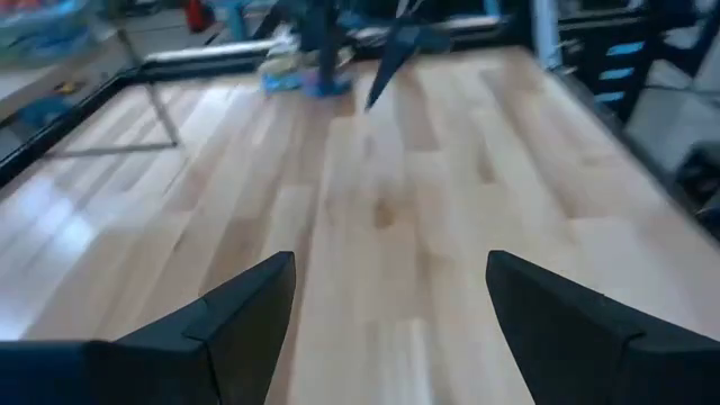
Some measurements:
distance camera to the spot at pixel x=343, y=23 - 15 inches.
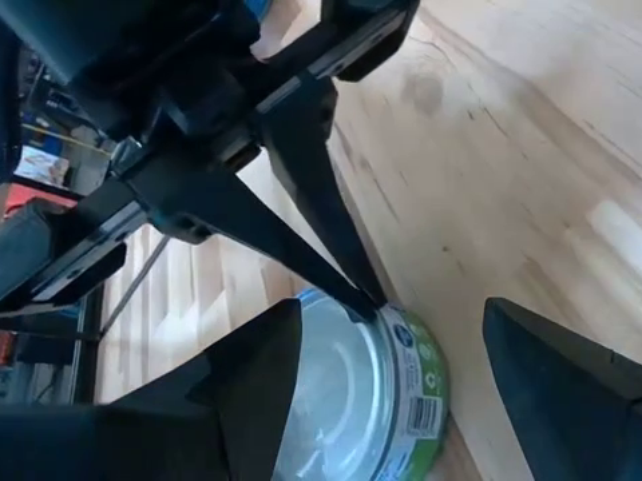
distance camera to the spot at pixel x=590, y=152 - 6 inches.
